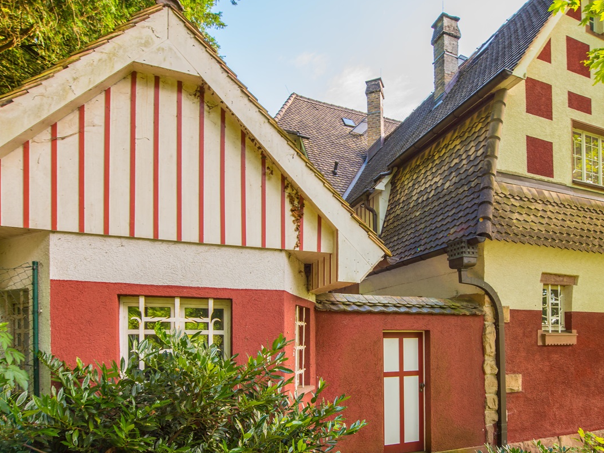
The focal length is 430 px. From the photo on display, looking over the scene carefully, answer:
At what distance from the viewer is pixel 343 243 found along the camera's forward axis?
468 centimetres

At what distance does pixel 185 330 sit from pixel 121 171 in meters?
1.64

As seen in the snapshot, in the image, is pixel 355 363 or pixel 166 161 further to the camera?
pixel 355 363

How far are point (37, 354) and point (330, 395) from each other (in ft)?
11.5

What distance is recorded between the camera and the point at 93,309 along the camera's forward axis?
13.3ft

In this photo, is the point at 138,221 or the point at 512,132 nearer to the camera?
the point at 138,221

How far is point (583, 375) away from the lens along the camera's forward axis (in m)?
7.00

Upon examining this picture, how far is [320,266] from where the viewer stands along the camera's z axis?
5.19 metres

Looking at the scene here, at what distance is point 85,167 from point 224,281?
163 cm

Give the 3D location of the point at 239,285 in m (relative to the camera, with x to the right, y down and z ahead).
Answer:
(-0.63, 0.62, 4.50)

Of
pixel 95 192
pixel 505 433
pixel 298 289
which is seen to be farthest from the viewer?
pixel 505 433

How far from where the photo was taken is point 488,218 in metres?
6.20

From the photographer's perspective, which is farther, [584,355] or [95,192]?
[584,355]

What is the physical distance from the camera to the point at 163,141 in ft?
14.4

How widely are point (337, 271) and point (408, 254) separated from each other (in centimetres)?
338

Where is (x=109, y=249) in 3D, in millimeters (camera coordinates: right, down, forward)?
(-1756, 223, 4184)

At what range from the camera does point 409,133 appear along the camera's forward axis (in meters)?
11.2

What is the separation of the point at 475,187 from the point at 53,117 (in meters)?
5.59

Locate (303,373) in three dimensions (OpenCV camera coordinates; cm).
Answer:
(3, 187, 542)

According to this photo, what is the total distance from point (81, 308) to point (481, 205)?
5.32 meters

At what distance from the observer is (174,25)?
433 cm

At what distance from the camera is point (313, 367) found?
5.54 metres

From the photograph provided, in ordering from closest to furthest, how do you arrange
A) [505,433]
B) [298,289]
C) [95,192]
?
1. [95,192]
2. [298,289]
3. [505,433]
